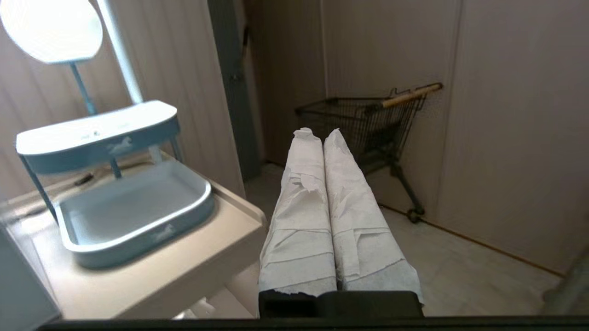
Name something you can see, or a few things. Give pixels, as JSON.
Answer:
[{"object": "dark wire shopping cart", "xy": [368, 124]}]

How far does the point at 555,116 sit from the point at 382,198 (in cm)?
113.5

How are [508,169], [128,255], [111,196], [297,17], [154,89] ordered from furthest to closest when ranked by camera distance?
[297,17], [508,169], [154,89], [111,196], [128,255]

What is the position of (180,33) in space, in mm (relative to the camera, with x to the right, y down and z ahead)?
(-450, -521, 1160)

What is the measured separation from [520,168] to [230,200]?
148.5 centimetres

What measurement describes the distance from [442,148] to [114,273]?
1.708 metres

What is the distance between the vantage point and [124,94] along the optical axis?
106.6 centimetres

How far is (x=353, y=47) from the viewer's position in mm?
1861

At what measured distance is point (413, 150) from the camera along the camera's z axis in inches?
74.25

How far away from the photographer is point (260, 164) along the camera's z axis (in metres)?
3.014

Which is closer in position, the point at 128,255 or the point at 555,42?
the point at 128,255

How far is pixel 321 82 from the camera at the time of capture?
214.9 centimetres

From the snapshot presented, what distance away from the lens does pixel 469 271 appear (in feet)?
5.571

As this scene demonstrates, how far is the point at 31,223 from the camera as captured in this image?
32.24 inches

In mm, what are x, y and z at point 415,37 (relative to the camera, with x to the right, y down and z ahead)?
(640, -688, 1584)

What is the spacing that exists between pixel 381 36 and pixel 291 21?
714 millimetres

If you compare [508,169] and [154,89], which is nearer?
[154,89]

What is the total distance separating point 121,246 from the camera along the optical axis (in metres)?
0.654
